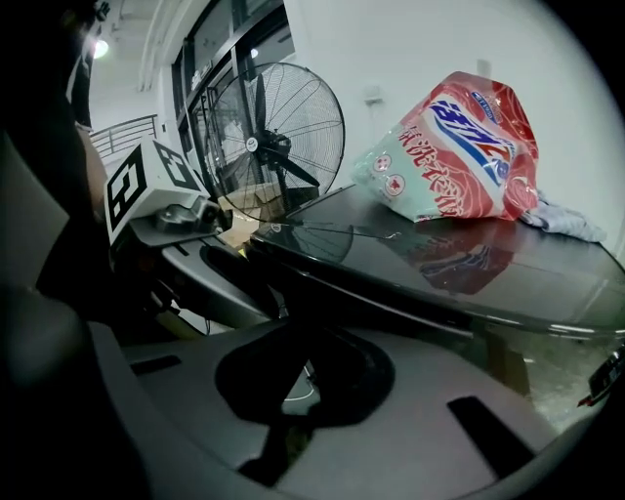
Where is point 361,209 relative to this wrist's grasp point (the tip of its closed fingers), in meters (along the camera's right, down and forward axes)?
(0.075, -0.102, 0.086)

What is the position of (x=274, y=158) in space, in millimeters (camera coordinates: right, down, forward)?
(-180, -421, 641)

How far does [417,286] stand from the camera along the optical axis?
0.07 m

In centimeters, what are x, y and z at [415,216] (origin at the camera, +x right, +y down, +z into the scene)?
(10.2, -2.9, 12.6)

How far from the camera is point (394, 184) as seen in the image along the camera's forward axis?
0.14 metres

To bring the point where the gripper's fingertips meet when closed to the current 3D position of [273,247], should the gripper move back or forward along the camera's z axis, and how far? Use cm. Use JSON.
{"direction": "forward", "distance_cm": 4.0}

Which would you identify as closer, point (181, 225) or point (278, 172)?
point (181, 225)

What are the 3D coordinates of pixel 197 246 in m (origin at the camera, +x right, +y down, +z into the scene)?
(-0.105, 0.001, 0.115)

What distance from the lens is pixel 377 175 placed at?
153 millimetres

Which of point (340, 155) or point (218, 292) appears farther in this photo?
point (340, 155)

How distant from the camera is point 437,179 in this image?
0.11 metres

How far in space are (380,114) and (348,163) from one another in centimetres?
30.6

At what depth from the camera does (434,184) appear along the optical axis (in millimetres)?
109

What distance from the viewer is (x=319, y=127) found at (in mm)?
548

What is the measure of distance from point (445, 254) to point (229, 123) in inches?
92.71

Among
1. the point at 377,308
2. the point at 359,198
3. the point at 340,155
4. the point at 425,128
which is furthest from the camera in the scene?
the point at 340,155

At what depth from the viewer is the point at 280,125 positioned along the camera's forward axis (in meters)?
0.58

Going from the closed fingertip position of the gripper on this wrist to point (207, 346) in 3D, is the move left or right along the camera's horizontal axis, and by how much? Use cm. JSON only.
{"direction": "left", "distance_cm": 4.2}

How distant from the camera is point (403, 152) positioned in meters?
0.13

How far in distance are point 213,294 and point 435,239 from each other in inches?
6.95

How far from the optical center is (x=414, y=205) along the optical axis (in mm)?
124

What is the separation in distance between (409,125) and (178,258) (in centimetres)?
26.4

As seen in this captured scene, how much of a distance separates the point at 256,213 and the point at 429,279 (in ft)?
3.91

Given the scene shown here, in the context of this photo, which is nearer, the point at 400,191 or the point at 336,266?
the point at 336,266

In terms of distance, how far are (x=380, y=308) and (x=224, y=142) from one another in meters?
2.50

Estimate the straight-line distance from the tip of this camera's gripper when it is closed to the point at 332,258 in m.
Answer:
0.05

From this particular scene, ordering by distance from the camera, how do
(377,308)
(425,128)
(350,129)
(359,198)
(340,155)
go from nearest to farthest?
(377,308) → (425,128) → (359,198) → (340,155) → (350,129)
